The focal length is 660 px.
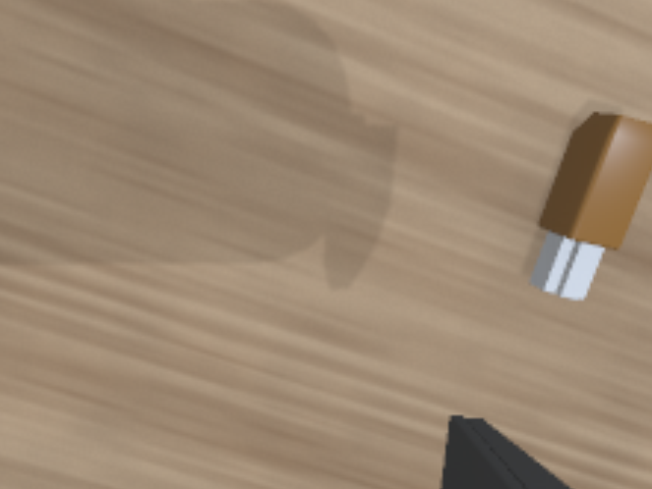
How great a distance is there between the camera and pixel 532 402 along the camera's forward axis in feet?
0.690

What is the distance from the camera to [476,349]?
201 mm

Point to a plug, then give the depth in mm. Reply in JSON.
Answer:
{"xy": [594, 198], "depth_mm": 180}

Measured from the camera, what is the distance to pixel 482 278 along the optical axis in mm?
195

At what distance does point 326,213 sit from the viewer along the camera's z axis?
178mm

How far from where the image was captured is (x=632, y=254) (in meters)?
0.205

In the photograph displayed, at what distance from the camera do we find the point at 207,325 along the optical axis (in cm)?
17.7
